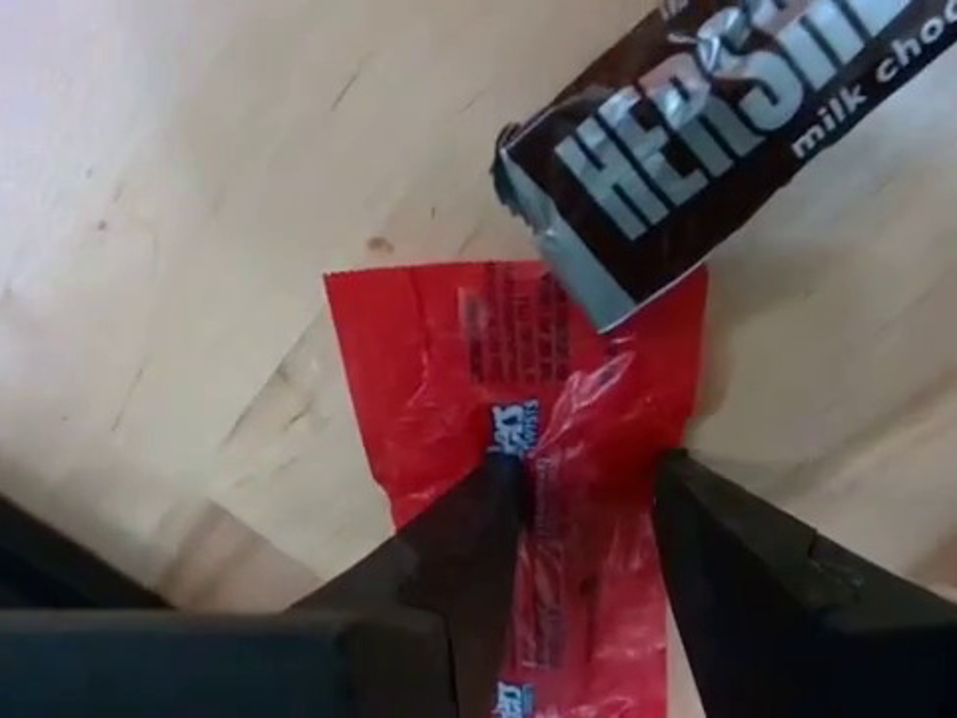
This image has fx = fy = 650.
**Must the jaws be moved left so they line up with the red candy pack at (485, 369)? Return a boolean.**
true

